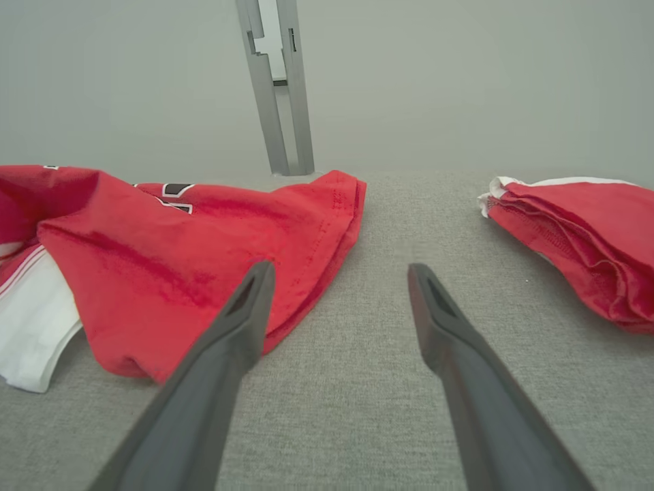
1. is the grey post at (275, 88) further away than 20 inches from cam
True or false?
True
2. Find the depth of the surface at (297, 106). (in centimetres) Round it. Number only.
64
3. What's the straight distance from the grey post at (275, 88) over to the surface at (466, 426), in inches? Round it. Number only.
26
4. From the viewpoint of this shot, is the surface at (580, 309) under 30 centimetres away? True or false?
True
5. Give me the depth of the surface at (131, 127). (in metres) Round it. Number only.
0.68
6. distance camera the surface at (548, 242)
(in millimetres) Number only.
215
